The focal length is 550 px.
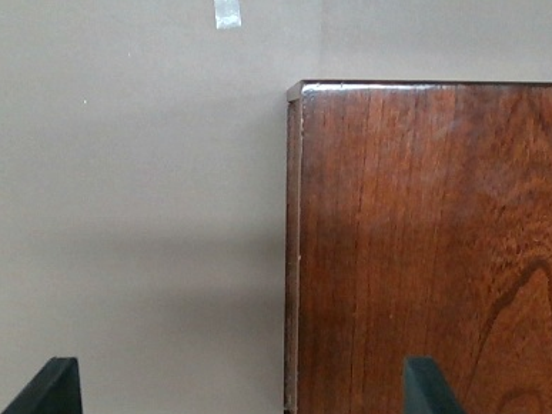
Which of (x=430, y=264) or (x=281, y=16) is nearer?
(x=430, y=264)

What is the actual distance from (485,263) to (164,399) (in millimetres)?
385

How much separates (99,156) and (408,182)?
33.0 cm

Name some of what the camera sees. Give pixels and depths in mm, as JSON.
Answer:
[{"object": "cabinet", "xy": [492, 296], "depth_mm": 369}]

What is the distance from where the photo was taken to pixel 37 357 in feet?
1.92

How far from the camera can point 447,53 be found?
1.794 feet

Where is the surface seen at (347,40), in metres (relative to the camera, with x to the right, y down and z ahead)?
(0.070, -0.163, 0.541)

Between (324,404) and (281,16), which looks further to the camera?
(281,16)

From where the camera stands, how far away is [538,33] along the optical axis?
54.7cm

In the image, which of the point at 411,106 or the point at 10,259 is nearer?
the point at 411,106

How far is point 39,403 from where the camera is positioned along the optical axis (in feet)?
0.42

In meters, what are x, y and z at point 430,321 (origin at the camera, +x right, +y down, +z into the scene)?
(0.101, 0.075, 0.370)

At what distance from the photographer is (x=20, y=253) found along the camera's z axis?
1.852 ft

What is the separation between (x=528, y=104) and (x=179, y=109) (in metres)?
0.32

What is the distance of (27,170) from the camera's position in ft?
1.80

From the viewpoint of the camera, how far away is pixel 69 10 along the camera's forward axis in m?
0.53

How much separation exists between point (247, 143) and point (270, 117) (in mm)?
34

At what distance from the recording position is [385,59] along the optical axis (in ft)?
1.79
